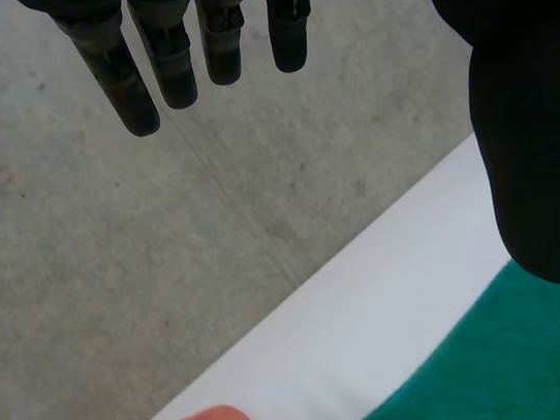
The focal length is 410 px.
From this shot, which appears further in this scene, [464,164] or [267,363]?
[464,164]

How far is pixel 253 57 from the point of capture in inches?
27.72

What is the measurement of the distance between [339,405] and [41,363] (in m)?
0.44

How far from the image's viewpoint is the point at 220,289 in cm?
65.8

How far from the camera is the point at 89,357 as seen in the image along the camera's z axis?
0.59 metres

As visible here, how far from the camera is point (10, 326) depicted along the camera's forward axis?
558 mm

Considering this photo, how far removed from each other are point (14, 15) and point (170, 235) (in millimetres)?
369

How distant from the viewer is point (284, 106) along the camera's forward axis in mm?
717

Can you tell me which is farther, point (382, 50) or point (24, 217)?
point (382, 50)

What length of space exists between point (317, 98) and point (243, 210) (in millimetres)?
249

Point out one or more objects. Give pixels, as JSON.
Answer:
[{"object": "towel", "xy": [517, 386]}]

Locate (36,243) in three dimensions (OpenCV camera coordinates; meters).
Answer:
(-0.335, 0.046, 0.573)

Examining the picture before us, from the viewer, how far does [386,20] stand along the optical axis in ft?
2.67

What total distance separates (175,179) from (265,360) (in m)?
0.31

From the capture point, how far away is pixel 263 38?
0.71 metres

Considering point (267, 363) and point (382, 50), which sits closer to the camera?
point (267, 363)

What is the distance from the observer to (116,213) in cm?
61.0

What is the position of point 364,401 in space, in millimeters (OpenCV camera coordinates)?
(75, 170, 348)
